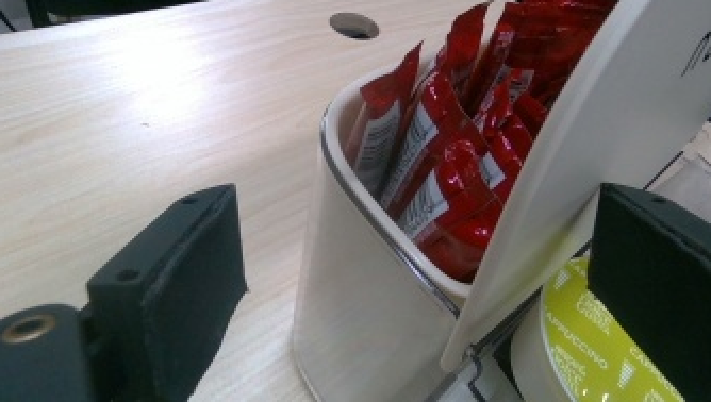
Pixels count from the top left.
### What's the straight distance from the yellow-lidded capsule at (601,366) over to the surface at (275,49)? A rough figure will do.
roughly 0.34 m

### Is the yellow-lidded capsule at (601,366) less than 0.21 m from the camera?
Yes.

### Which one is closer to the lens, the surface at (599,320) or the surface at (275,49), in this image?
The surface at (599,320), by the look of it.

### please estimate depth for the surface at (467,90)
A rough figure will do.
Somewhere near 0.16 m.

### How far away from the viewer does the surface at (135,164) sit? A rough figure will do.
The depth is 0.28 m.

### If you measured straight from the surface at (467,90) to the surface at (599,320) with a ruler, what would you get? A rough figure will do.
approx 0.09 m

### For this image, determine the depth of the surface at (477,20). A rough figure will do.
It's 0.15 m away.

